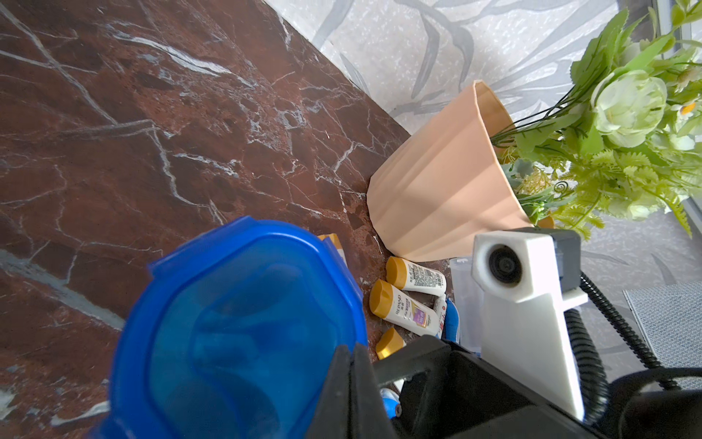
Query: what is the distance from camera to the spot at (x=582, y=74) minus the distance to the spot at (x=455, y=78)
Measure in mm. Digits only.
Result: -235
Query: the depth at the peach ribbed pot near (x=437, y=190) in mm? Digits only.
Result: 268
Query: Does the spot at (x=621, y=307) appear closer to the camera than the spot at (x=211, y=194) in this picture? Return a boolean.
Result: false
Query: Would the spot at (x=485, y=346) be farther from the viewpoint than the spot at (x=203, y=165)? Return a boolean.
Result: false
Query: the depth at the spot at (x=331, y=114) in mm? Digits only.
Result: 391
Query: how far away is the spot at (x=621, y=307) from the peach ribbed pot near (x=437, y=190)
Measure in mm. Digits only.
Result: 723
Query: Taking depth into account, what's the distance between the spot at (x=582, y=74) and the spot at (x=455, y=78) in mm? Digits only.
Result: 266
